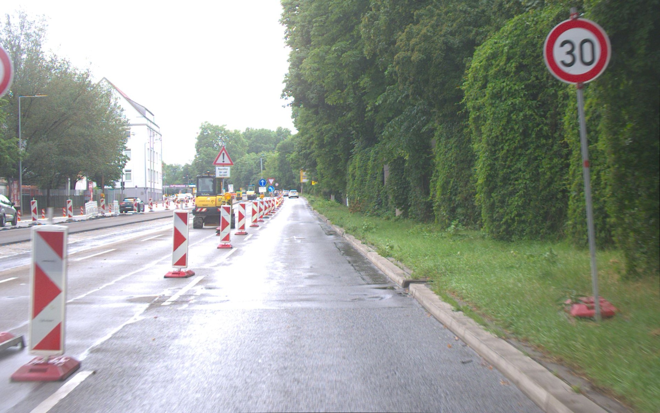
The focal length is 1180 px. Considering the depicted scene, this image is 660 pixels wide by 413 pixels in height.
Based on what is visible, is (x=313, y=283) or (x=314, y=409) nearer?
(x=314, y=409)

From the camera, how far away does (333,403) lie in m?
8.72

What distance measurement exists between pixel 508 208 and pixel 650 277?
462 inches

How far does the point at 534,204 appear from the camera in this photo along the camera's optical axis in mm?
26161

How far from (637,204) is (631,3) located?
2.50 meters

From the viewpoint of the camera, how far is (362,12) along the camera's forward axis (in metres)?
41.3

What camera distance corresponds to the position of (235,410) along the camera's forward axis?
8380mm

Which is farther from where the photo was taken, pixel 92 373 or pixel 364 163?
pixel 364 163

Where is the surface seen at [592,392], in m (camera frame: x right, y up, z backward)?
(1.85, -1.32, -8.25)

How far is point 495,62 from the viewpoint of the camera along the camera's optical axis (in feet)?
88.1

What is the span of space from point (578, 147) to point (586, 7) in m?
4.35

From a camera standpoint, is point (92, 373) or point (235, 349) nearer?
point (92, 373)

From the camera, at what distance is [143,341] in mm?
12760

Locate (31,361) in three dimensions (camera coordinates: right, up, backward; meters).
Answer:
(-2.59, -1.38, -10.29)

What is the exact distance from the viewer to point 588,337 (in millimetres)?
10206

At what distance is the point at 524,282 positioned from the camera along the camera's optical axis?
1665 centimetres

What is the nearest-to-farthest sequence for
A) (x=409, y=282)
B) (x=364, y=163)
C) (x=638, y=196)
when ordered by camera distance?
(x=638, y=196), (x=409, y=282), (x=364, y=163)

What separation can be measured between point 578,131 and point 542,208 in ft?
13.1

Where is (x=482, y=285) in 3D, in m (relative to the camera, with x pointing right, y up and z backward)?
(2.17, -1.16, -16.59)

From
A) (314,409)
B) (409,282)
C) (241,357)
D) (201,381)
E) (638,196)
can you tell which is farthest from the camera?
(409,282)

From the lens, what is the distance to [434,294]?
17320mm

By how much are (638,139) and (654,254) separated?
6.38ft

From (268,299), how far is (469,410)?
10151mm
